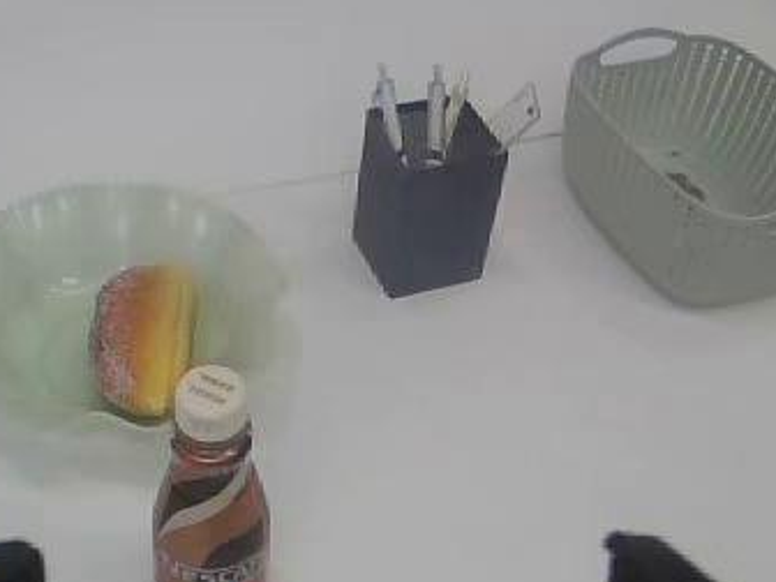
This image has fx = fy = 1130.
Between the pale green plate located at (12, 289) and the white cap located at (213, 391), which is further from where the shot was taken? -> the pale green plate
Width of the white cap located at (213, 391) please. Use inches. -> 1.2 in
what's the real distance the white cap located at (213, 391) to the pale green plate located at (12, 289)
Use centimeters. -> 28.6 cm
